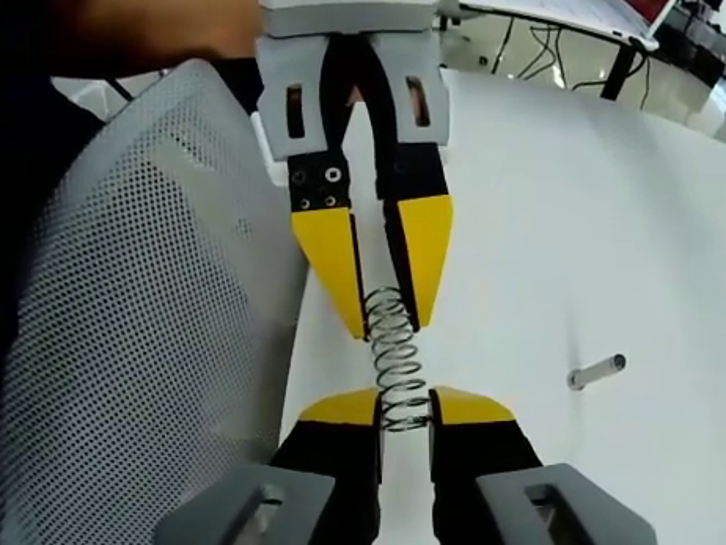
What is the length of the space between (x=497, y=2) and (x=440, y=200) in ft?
1.07

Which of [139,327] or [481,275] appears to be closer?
[139,327]

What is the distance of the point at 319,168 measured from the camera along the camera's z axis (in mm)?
116

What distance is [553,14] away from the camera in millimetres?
240

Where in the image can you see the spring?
[395, 355]

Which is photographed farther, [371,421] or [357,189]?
[357,189]

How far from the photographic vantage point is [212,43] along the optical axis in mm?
177

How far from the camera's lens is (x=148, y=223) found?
165 mm

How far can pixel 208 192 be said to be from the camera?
0.20 m

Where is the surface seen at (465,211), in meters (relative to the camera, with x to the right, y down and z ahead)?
(0.092, -0.055, 0.284)

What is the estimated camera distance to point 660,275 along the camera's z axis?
23.5 cm

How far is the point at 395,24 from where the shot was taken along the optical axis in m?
0.11

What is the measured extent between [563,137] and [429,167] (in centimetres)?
32.9

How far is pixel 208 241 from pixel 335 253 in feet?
0.43

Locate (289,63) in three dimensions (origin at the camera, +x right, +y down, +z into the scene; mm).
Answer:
(-32, -85, 115)

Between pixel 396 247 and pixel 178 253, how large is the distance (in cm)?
14.3

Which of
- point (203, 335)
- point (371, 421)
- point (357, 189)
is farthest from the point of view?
point (357, 189)

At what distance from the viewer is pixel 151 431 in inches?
6.29
